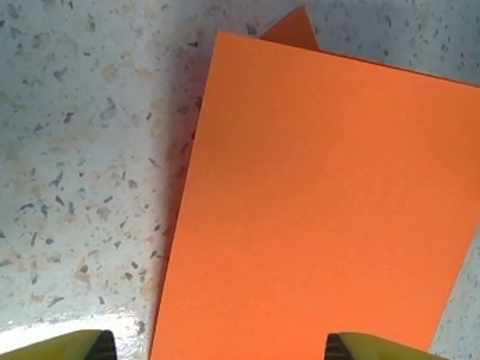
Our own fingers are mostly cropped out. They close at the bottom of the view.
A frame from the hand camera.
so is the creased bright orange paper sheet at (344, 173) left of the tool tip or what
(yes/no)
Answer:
No
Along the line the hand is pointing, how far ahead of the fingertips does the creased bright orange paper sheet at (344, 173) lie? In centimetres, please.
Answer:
Approximately 6.1 centimetres
